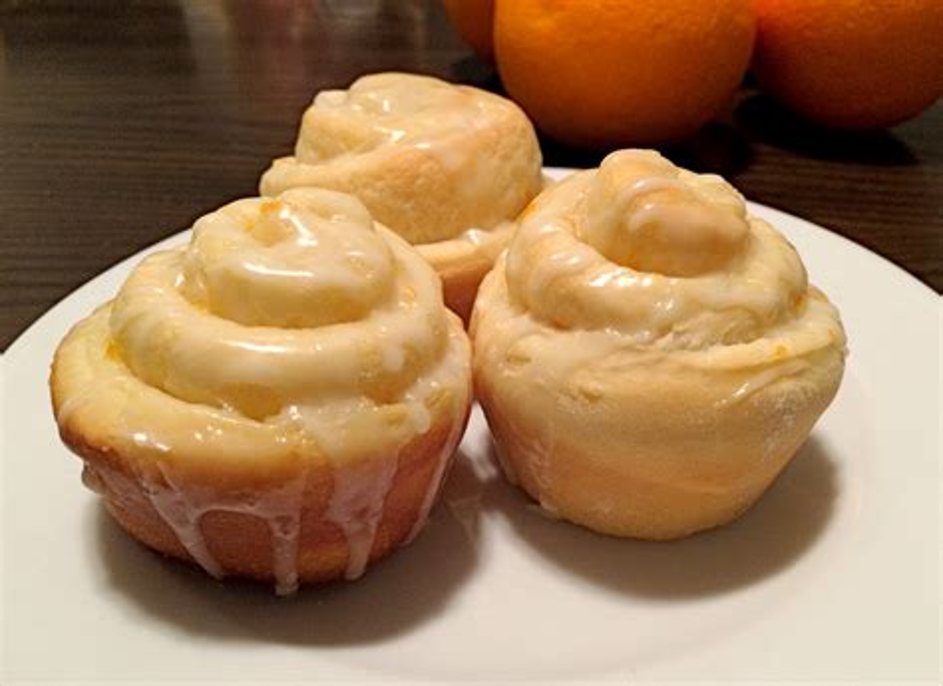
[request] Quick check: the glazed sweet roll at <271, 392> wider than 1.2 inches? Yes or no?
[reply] yes
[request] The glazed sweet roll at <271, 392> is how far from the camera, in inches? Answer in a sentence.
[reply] The z-distance from the camera to the glazed sweet roll at <271, 392> is 12.0 inches.
